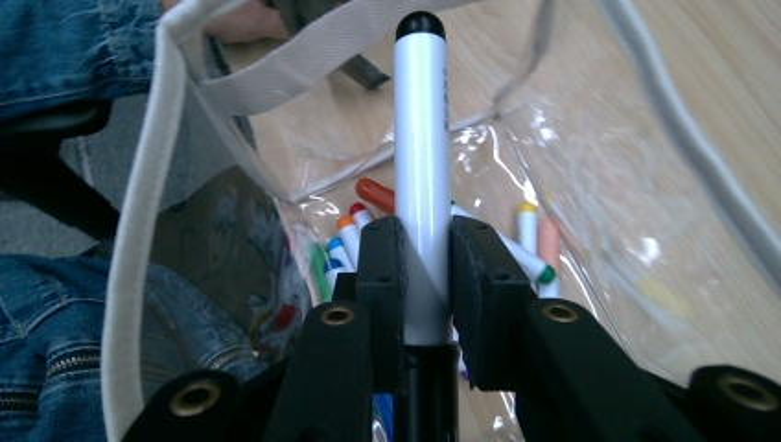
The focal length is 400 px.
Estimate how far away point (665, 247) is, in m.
0.308
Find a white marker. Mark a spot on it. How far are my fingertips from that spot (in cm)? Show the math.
Where the fingertips would meet: at (421, 244), depth ≈ 11.2 cm
White marker: at (420, 135), depth ≈ 11.7 cm
Ahead = object depth − fingertip depth = 11.7 − 11.2 = 0.5 cm
Right of the fingertips ≈ 0.0 cm
Down from the fingertips ≈ -3.2 cm
Distance = √(ahead² + right² + down²) = √(0.5² + 0.0² + (-3.2)²) = 3.2 cm
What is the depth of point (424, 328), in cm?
10.1
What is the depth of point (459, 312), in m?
0.094
